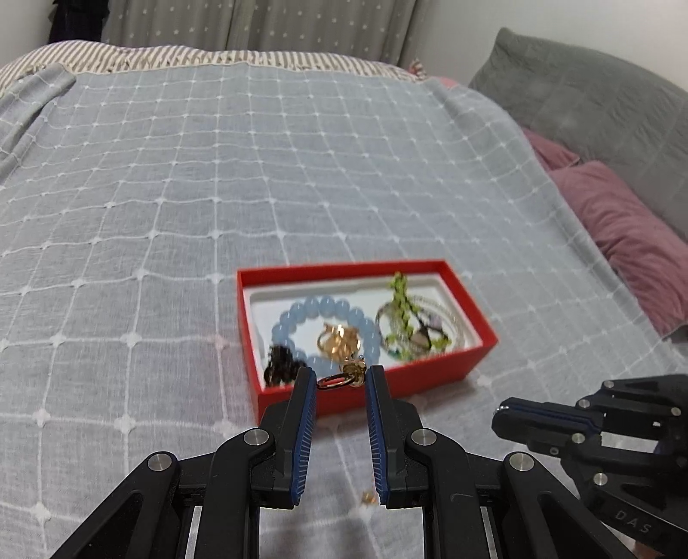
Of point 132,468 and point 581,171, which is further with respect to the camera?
point 581,171

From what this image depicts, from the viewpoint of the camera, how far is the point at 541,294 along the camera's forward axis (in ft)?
1.261

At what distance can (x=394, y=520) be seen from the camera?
162 mm

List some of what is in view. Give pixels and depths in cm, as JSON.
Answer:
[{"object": "bed", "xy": [215, 172], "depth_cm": 42.5}, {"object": "small charm", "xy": [342, 379], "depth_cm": 13.0}]

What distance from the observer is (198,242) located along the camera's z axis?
0.305 m

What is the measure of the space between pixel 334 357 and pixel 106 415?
167 mm

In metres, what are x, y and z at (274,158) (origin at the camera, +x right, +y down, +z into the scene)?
(-0.122, -0.229, 0.510)

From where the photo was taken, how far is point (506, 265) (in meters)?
0.419

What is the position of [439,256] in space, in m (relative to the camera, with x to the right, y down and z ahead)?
(0.122, -0.042, 0.393)

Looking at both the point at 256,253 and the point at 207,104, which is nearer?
the point at 256,253

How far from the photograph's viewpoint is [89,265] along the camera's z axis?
24.2 centimetres

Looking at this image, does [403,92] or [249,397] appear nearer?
[249,397]

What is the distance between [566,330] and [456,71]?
184.5 centimetres

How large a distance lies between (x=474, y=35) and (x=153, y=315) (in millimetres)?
2104

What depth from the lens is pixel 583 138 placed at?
796 millimetres

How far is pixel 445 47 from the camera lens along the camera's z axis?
1537 millimetres

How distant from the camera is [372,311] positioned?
239mm

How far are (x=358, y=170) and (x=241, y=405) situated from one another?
0.470 meters
